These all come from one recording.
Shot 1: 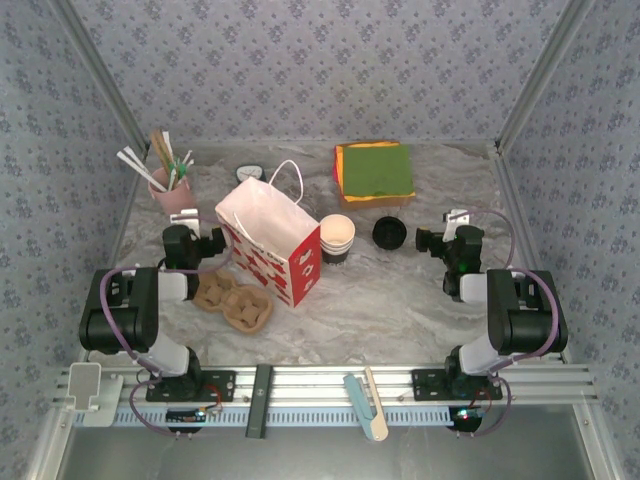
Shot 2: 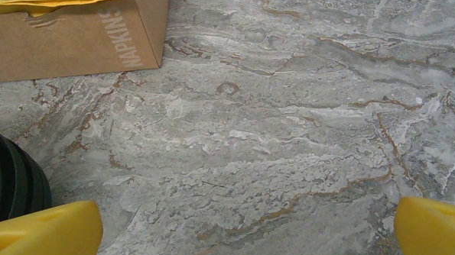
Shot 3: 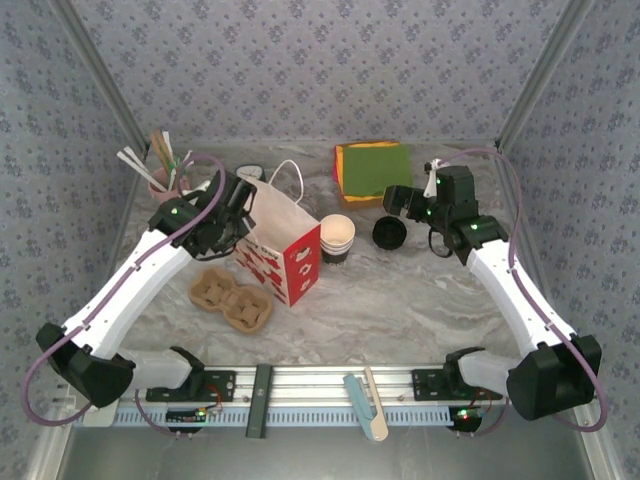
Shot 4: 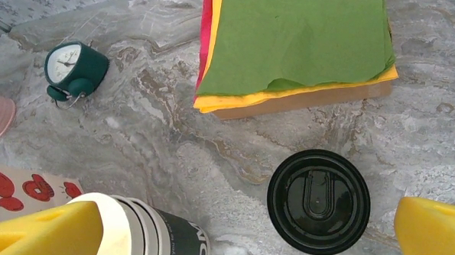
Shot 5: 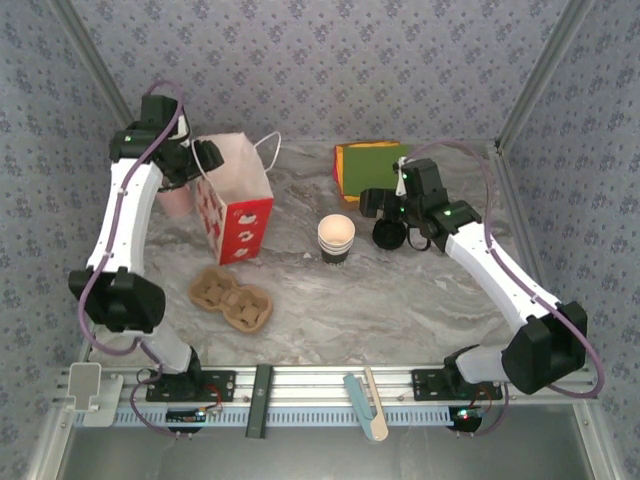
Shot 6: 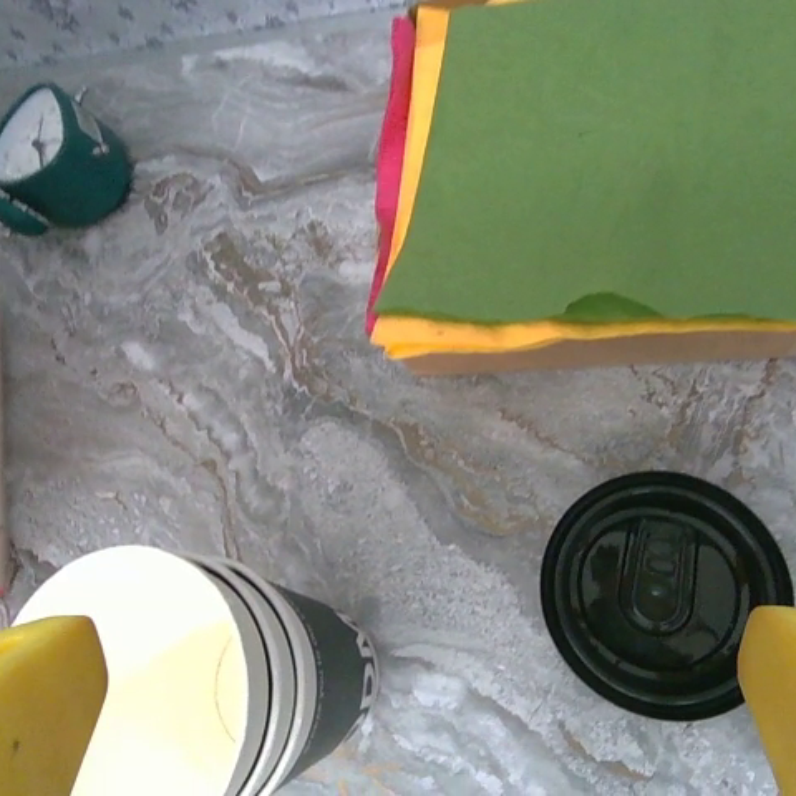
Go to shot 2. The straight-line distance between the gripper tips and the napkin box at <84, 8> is 14 cm.
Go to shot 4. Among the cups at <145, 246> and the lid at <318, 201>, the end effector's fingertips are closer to the cups.
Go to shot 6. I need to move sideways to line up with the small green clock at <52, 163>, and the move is 24 cm to the left.
